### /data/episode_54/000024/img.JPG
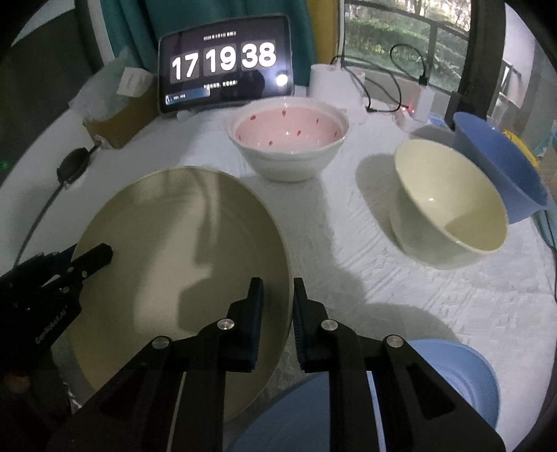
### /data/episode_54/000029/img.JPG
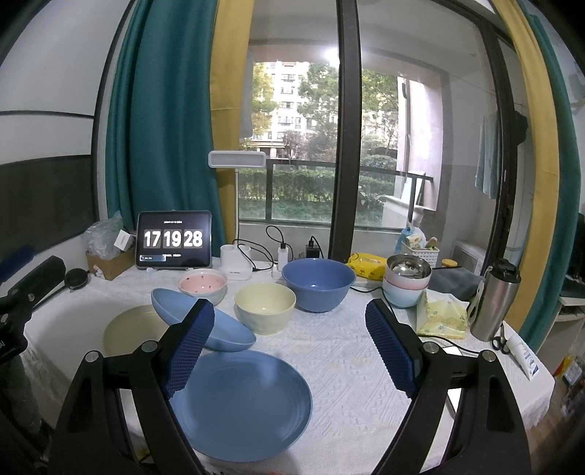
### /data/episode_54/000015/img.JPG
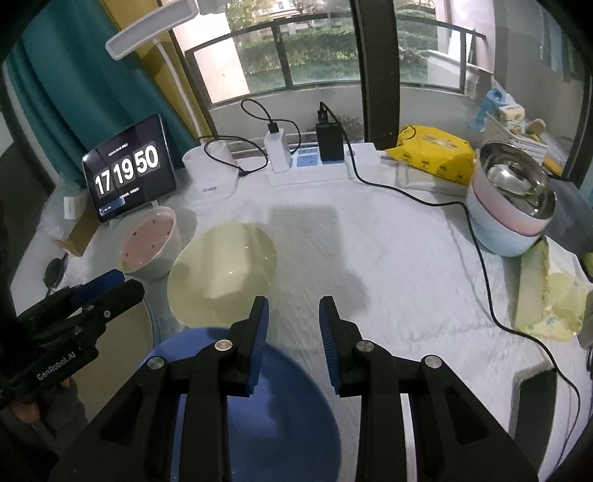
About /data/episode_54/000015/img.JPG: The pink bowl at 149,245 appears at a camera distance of 0.32 m.
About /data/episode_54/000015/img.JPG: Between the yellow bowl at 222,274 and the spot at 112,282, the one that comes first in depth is the spot at 112,282.
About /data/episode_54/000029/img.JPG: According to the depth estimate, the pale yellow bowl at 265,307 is 0.47 m from the camera.
